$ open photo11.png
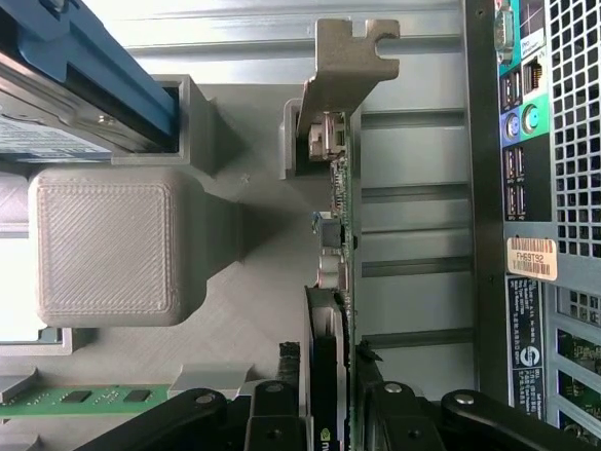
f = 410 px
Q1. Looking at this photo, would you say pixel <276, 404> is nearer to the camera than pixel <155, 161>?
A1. Yes.

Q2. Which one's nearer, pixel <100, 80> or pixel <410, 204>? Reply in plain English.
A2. Pixel <100, 80>, I think.

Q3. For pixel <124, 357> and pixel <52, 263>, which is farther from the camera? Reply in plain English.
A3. My answer is pixel <124, 357>.

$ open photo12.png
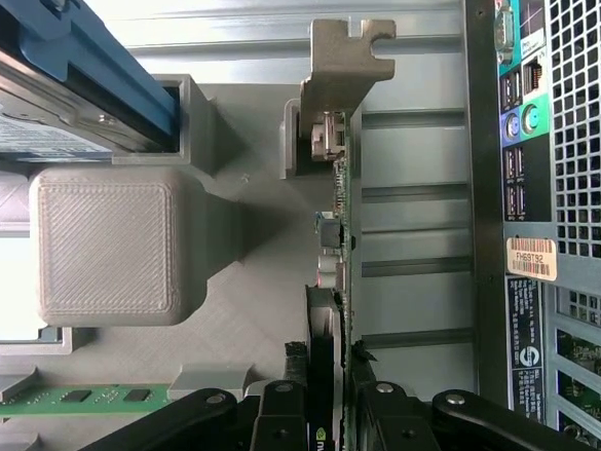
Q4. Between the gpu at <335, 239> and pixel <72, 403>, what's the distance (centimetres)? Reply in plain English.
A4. The distance is about 15.3 centimeters.

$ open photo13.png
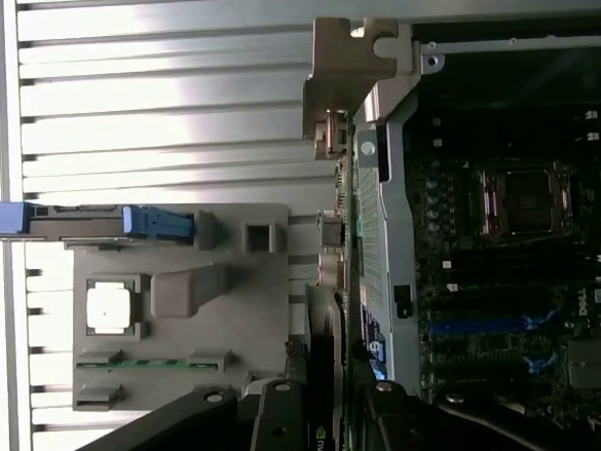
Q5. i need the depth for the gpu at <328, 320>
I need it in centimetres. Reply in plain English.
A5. 14.0 centimeters.

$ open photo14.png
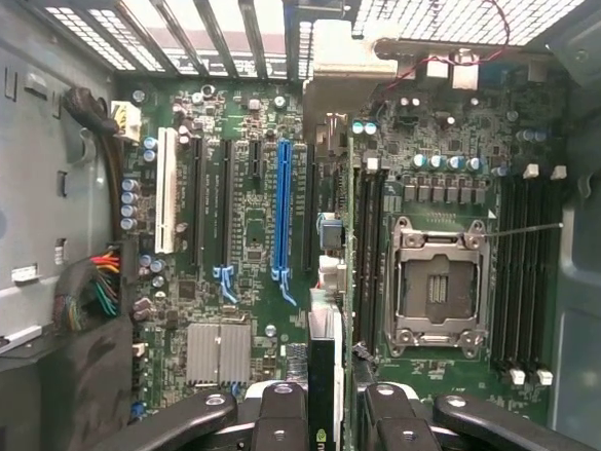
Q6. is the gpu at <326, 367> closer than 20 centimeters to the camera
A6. Yes.

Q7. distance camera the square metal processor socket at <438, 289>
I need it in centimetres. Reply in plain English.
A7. Somewhere near 29.4 centimeters.

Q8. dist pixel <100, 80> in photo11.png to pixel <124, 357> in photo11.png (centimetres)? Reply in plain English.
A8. Somewhere around 15.1 centimeters.

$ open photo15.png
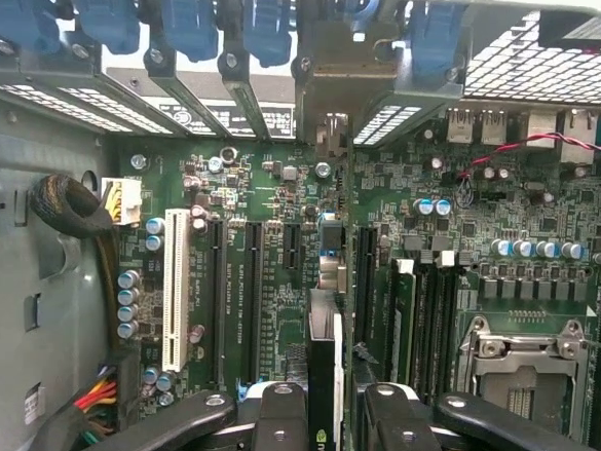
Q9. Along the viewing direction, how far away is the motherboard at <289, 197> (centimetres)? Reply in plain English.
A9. About 22.2 centimeters.

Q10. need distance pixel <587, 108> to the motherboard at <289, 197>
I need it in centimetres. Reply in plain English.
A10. It's about 15.2 centimeters.

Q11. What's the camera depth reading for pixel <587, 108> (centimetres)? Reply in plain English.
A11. Approximately 18.8 centimeters.

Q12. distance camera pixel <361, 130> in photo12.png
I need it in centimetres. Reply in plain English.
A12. It's roughly 21.8 centimeters from the lens.

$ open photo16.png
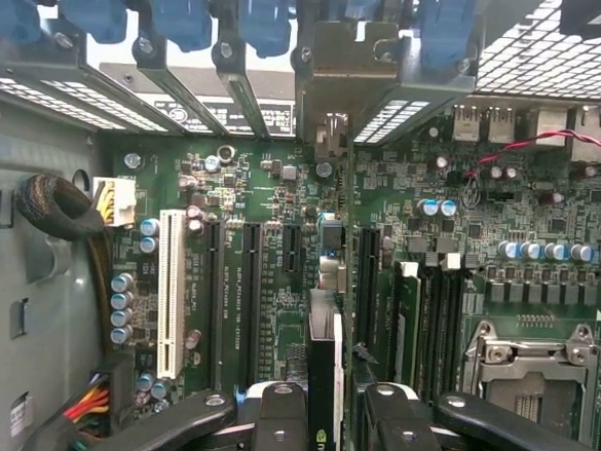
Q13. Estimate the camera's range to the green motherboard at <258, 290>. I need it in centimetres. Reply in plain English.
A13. It's 21.5 centimeters away.

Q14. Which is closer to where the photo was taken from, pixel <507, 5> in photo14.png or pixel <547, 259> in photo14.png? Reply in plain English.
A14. Closer: pixel <507, 5> in photo14.png

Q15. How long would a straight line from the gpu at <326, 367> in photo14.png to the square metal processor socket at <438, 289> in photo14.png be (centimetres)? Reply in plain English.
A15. Roughly 19.5 centimeters.

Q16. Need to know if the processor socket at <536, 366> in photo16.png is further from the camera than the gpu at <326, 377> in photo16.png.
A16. Yes.

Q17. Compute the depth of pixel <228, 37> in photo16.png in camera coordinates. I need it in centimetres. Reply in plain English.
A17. It's roughly 10.0 centimeters from the lens.

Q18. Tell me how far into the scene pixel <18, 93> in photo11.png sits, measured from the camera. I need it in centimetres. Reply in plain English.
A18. It's 9.8 centimeters away.

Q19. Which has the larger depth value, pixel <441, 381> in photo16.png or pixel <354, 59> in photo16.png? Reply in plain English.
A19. I think pixel <441, 381> in photo16.png.

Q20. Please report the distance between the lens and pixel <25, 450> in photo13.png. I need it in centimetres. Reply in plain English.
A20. I'd say 41.4 centimeters.

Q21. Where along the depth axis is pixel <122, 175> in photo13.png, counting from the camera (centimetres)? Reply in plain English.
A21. About 42.3 centimeters from the camera.

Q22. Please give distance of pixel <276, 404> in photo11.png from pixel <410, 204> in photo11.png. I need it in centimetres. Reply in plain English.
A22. roughly 14.9 centimeters

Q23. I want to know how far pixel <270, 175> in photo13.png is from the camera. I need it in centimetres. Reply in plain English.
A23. It's roughly 41.7 centimeters from the lens.

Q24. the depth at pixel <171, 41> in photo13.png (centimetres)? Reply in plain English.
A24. Pixel <171, 41> in photo13.png sits about 42.6 centimeters away.

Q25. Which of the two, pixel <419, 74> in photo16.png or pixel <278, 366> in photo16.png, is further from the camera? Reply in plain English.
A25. Pixel <278, 366> in photo16.png is further away.

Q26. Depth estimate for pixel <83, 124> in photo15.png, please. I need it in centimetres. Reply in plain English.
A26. About 18.6 centimeters.

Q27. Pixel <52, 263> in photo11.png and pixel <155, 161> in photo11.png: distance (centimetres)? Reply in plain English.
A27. Straight line: 11.0 centimeters.

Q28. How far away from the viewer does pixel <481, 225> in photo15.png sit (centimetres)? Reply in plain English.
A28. 22.3 centimeters from the camera.

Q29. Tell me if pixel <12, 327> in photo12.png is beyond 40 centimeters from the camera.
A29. No.

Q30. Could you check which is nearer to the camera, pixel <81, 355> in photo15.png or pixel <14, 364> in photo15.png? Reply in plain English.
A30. Pixel <14, 364> in photo15.png.

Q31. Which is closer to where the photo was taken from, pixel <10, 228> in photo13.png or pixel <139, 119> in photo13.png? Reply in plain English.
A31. Pixel <10, 228> in photo13.png is nearer.

